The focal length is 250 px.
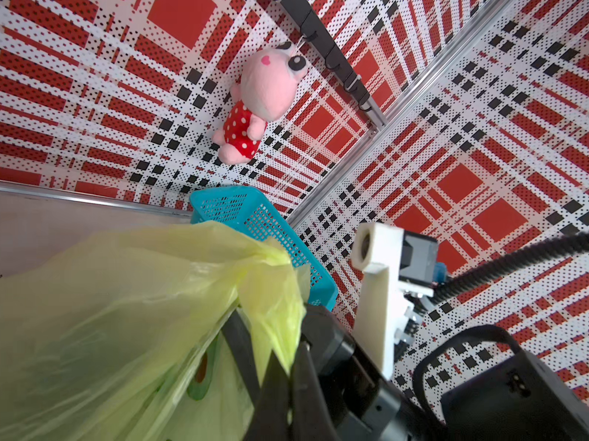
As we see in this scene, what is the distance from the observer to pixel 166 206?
23.21 inches

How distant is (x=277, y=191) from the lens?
76.4 cm

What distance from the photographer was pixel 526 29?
0.576 metres

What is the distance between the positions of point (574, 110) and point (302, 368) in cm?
76.1

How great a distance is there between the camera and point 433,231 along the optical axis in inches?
25.53

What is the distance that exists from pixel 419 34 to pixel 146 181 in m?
0.679

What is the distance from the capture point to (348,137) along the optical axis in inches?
28.49

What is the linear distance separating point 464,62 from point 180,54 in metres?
0.681

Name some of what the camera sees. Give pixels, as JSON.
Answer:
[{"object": "basket", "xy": [267, 229]}, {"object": "bag", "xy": [83, 325]}]

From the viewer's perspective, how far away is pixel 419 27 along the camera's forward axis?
549 mm

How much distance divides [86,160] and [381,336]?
53.5 centimetres

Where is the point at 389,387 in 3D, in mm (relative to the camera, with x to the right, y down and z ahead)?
(47, 78, 126)

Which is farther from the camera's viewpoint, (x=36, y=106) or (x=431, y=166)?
(x=431, y=166)

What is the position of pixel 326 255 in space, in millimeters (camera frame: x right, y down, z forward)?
(105, 108, 822)

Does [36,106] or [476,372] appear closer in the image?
[36,106]

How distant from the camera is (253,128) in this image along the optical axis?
0.395m

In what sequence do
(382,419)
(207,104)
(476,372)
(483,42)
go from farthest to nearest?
(483,42) > (476,372) > (207,104) > (382,419)

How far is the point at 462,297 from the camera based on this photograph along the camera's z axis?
1.961ft
